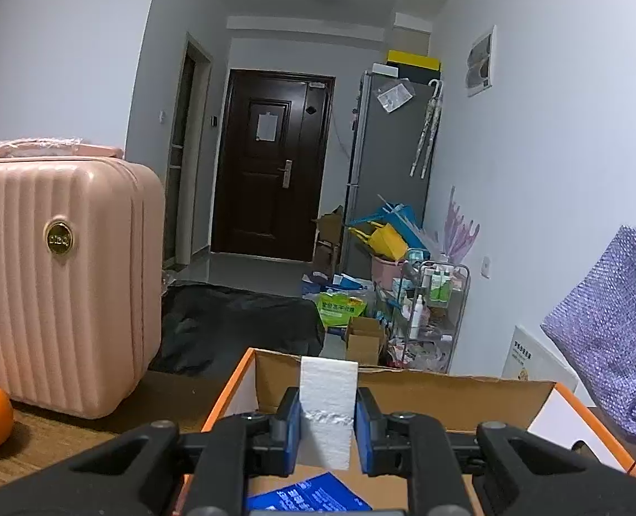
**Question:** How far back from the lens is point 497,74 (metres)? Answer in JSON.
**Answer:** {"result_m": 1.70}

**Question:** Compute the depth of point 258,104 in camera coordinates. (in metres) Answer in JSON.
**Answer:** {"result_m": 4.39}

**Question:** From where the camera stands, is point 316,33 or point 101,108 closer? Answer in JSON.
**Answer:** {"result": "point 101,108"}

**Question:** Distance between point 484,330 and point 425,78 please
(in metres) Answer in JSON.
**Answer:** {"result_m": 1.95}

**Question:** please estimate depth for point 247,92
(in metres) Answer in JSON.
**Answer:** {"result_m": 4.36}

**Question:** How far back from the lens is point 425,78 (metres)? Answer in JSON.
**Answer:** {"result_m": 2.72}

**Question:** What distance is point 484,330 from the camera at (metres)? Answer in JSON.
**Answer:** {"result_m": 1.61}

